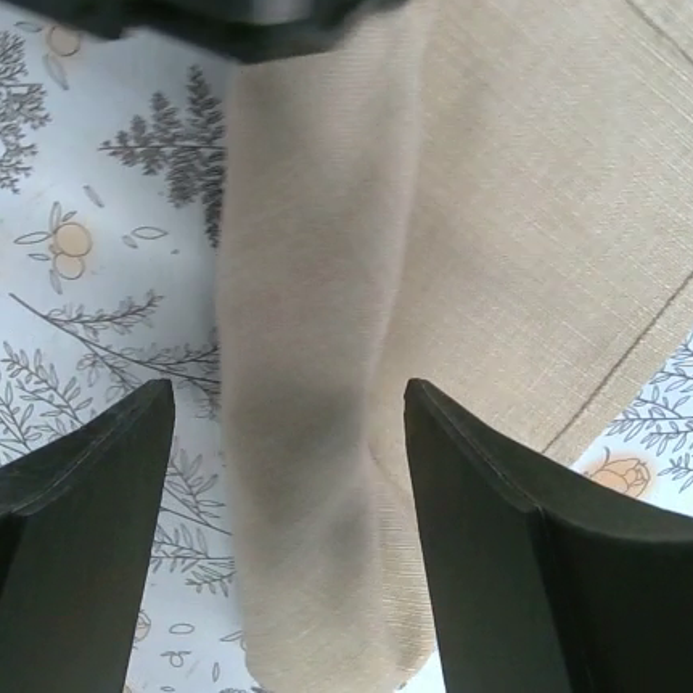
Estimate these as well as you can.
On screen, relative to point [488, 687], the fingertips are higher.
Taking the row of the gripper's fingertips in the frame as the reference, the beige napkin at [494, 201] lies above it.
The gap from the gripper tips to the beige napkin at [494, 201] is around 81 mm.
